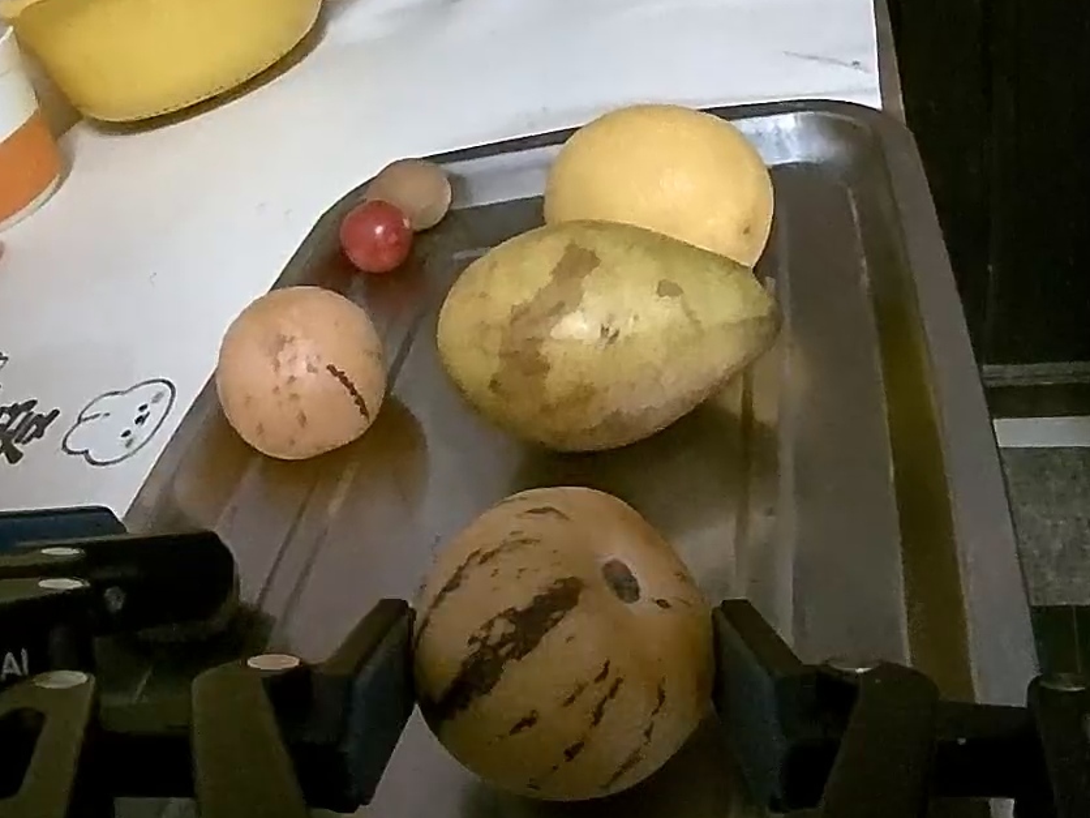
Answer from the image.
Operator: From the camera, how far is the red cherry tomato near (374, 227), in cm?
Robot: Somewhere near 31.7 cm.
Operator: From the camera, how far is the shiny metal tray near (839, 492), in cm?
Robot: Somewhere near 19.9 cm.
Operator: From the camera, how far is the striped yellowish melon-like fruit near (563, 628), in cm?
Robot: Somewhere near 11.9 cm.
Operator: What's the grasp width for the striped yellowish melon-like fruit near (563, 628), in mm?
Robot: I'd say 42 mm.
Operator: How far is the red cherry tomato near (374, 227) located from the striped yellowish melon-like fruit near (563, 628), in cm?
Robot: Around 22.3 cm.
